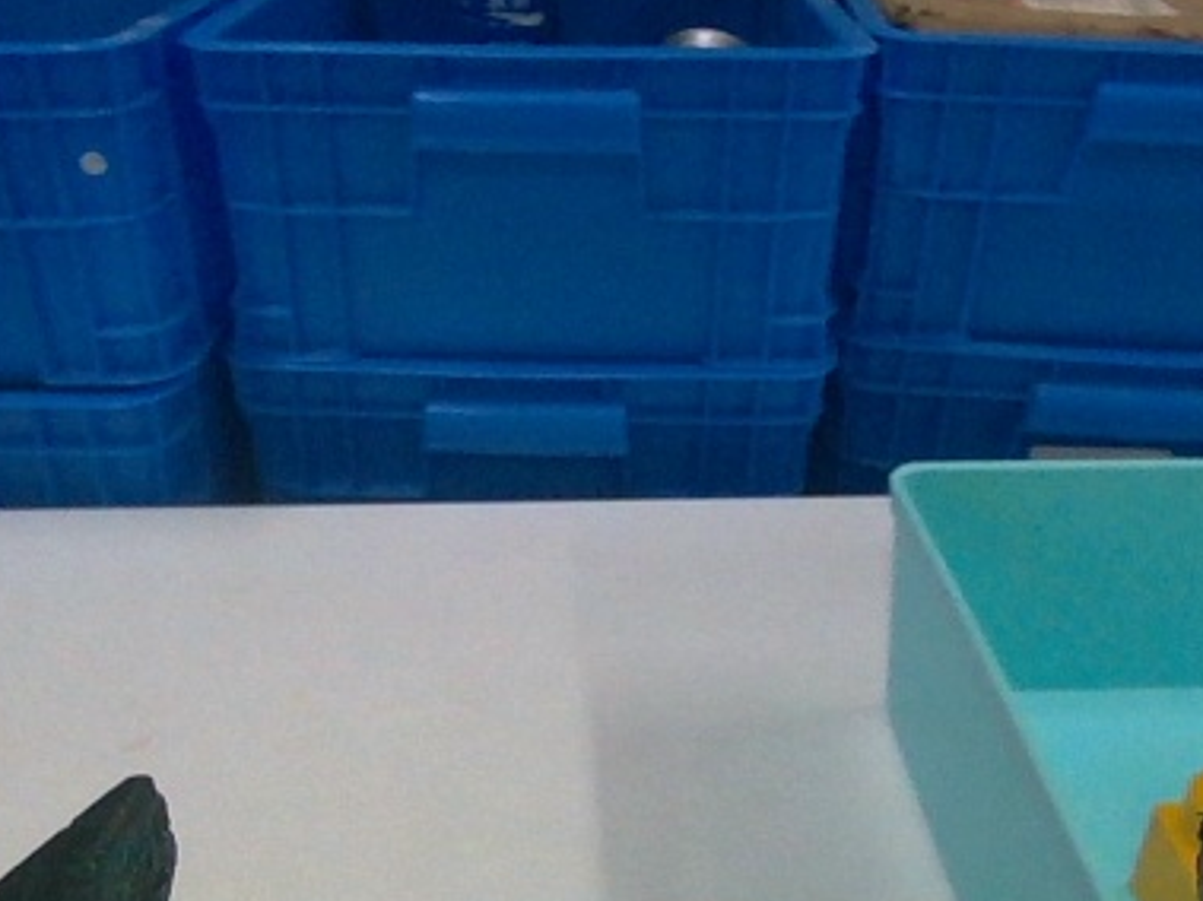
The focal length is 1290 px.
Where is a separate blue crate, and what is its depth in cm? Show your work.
Pixel: (604, 195)
Edges: (221, 137), (843, 150)
Apparent size = sqrt((843 - 221)^2 + (150 - 137)^2) = 622 px
Physical size ≈ 28.8 cm
Distance from the camera = focal length * physical size / apparent size = 1290 * 28.8 / 622 = 59.7 cm
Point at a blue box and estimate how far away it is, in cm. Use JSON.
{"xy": [1141, 195], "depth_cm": 63.6}
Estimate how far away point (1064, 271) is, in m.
0.660
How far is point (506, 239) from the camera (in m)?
0.615
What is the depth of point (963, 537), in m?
0.464
